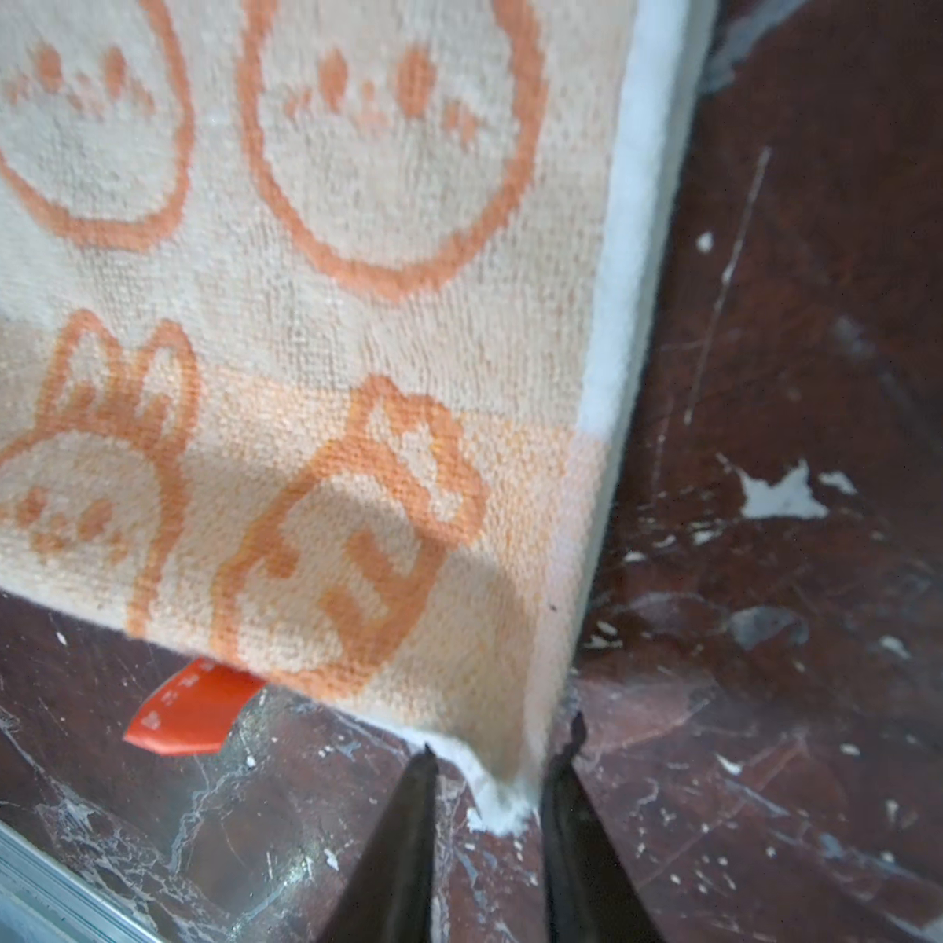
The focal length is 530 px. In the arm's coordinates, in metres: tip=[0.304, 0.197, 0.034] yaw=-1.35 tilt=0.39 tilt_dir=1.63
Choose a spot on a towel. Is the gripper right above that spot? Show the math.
Towel: pixel (199, 286)
Where the gripper would land: (478, 771)
Offset right in the picture ≈ -0.058 m
Offset up in the picture ≈ 0.076 m
Picture right, in the arm's axes = (cos(yaw), sin(yaw)) = (cos(-1.35), sin(-1.35)) = (0.219, -0.976)
Picture up, in the arm's axes = (-sin(yaw), cos(yaw)) = (0.976, 0.219)
Move = offset right * picture right + offset up * picture up = -0.058 * (0.219, -0.976) + 0.076 * (0.976, 0.219) = (0.061, 0.073) m
Goal = tip + move = (0.304, 0.197) + (0.061, 0.073) = (0.365, 0.270) m
Length of the move = sqrt(0.061^2 + 0.073^2) = 0.095 m
Lined up (within 0.02 m)? 0.095 >= 0.02, so no
